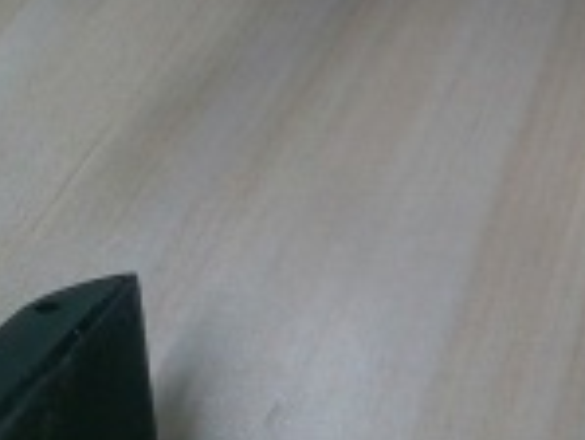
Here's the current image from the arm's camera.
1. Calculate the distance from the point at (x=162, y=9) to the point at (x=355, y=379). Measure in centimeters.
About 7.1 cm.
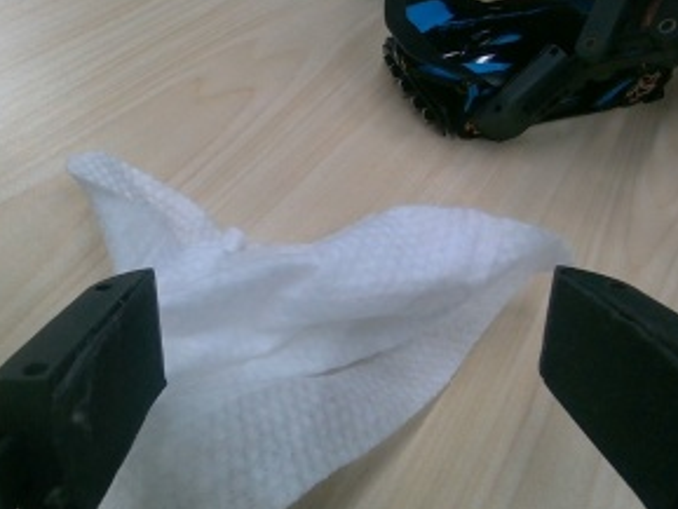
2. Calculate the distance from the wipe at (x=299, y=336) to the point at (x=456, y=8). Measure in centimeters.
About 16.9 cm.
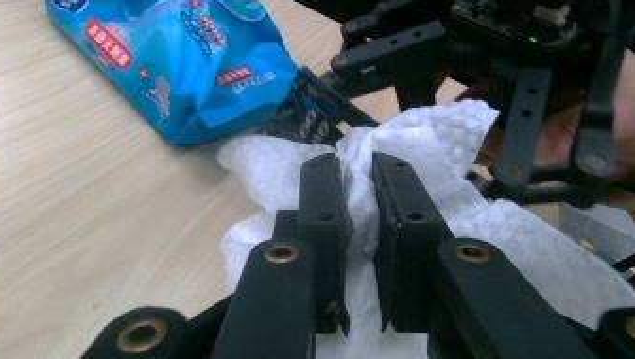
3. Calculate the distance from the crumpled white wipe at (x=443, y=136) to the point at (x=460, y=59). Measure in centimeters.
About 6.1 cm.
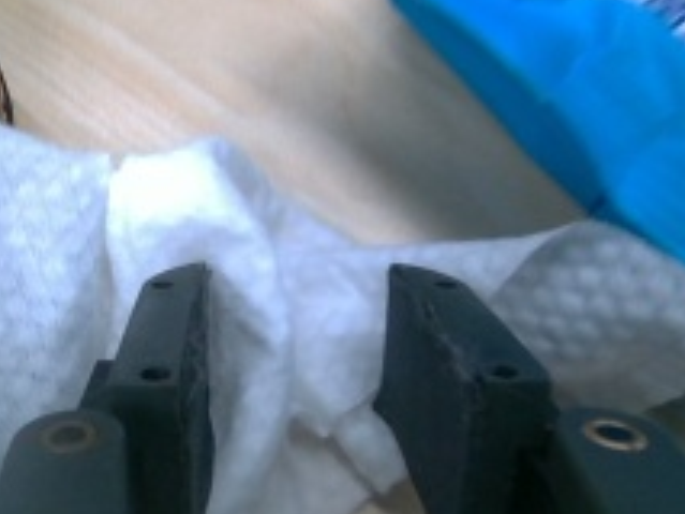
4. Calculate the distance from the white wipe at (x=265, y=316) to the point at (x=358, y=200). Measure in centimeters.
About 4.8 cm.
